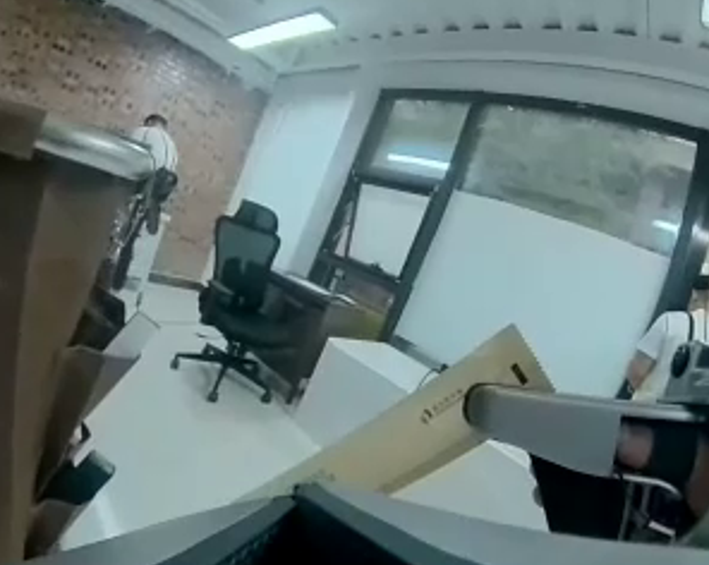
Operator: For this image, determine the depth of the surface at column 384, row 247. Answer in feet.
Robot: 10.0 feet or so.
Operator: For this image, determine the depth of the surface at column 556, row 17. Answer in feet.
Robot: 6.3 feet or so.
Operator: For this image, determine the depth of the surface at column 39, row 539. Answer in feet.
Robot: 0.8 feet or so.
